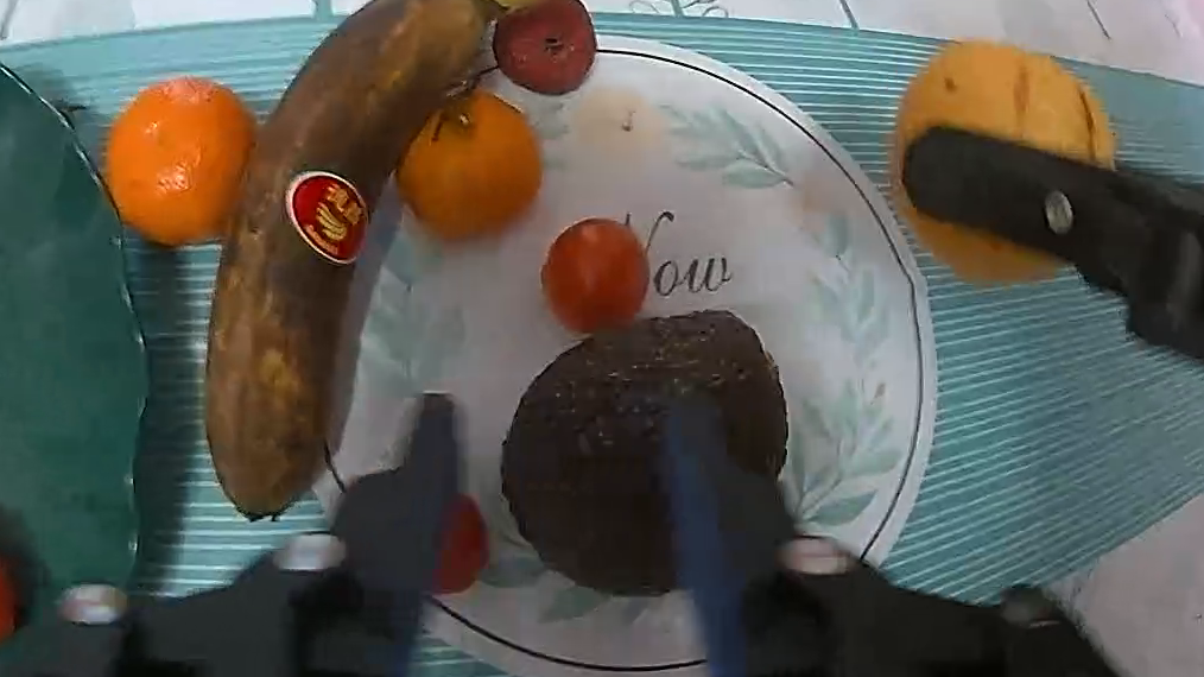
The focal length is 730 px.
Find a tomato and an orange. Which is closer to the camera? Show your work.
Tomato: pixel (591, 267), depth ≈ 18.8 cm
Orange: pixel (183, 139), depth ≈ 16.8 cm
Comparison: 16.8 < 18.8
Closer to the camera: orange
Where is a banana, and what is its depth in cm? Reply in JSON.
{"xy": [387, 69], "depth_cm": 17.0}
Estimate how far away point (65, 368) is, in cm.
15.9
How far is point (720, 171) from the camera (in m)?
0.234
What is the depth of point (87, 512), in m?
0.143
